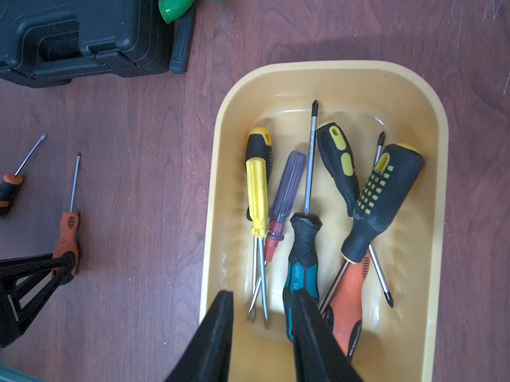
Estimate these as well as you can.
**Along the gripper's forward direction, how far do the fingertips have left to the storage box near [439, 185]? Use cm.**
6.8 centimetres

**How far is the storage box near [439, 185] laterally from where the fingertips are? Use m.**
0.113 metres to the right

